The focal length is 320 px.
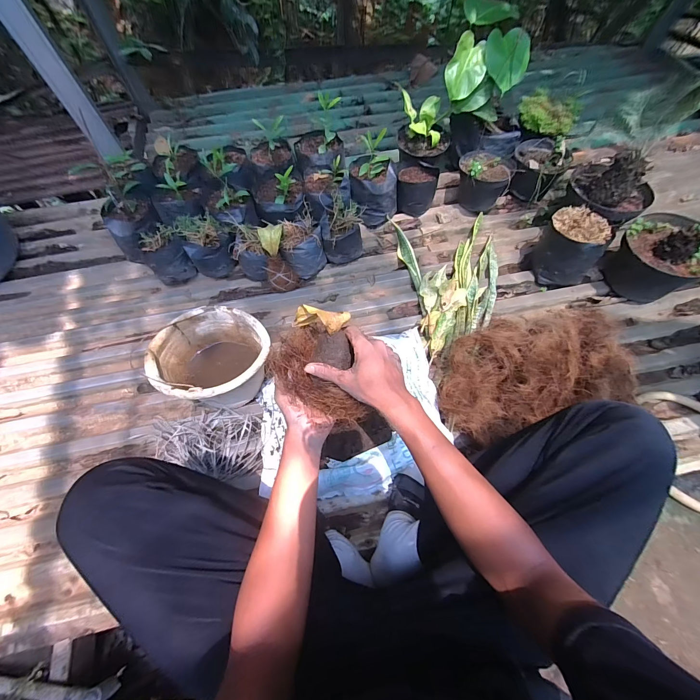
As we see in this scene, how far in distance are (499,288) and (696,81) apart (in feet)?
1.888

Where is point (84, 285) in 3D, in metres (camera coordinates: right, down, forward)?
(-0.824, -0.199, 0.985)

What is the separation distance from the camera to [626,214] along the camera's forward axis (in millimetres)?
806

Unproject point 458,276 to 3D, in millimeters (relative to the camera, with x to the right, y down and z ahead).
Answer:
(316, -214, 925)

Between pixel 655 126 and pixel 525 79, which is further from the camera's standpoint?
pixel 525 79

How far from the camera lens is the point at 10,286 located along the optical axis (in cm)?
96.8

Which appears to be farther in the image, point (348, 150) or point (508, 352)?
point (348, 150)

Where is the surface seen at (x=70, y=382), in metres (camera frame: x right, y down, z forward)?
(-0.729, 0.083, 0.828)

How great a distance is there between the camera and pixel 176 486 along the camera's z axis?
0.410m

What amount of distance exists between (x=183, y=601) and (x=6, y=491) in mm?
668

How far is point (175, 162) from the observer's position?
100.0 cm

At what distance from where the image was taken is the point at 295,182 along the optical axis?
966 millimetres

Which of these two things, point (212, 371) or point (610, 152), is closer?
point (212, 371)

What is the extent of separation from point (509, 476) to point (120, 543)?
492 mm

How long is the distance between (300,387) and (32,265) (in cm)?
113.3

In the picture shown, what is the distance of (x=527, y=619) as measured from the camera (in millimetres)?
313

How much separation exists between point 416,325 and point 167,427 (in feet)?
2.206

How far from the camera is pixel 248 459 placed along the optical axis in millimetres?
732

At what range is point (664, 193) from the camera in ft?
3.759

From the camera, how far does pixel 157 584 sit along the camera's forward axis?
35.8 cm

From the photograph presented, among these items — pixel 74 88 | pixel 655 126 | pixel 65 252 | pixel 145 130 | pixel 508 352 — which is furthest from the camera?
pixel 145 130

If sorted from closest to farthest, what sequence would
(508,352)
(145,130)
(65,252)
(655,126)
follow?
(508,352), (655,126), (65,252), (145,130)

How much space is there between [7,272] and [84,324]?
1.126 ft
